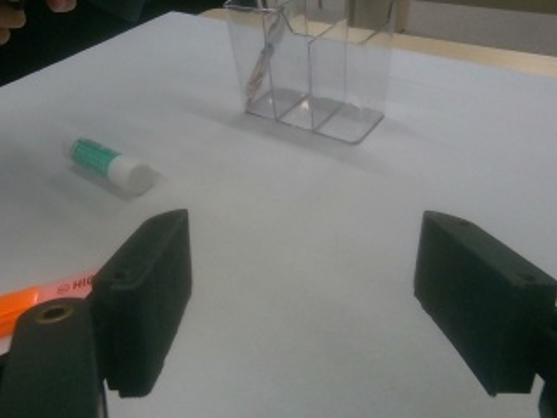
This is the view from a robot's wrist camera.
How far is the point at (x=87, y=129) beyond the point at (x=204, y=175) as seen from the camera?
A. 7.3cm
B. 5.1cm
A
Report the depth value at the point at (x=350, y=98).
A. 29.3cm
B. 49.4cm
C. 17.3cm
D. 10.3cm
A
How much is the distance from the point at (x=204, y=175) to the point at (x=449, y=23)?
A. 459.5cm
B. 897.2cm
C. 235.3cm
C
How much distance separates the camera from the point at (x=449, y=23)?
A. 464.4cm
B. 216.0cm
B
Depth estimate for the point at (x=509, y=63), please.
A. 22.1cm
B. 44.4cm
B
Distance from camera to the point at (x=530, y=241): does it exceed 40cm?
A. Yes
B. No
B
